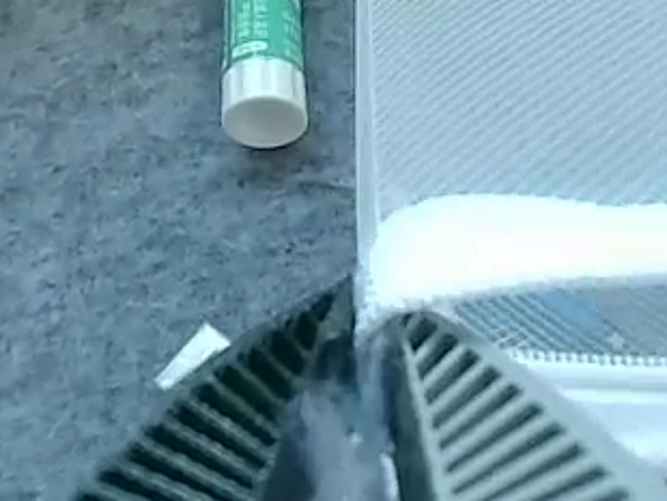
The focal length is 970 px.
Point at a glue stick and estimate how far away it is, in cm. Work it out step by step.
Position in the image: (263, 61)
Opposite edges: (226, 8), (300, 8)
Size in pixels = 300 - 226 = 74 px
True size: about 1.8 cm
Distance = focal length * true size / size in pixels = 970 * 1.8 / 74 = 23.6 cm
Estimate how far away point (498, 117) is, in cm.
22.0
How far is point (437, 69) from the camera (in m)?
0.23
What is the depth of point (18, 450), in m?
0.20
